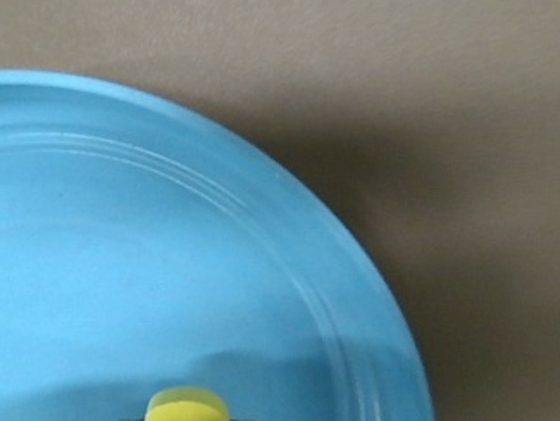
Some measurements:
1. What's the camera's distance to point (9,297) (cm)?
17.6
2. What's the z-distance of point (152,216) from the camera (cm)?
16.9
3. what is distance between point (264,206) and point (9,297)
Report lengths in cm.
7.5
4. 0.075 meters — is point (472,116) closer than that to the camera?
No.
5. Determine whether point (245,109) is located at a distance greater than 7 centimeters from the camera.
Yes.
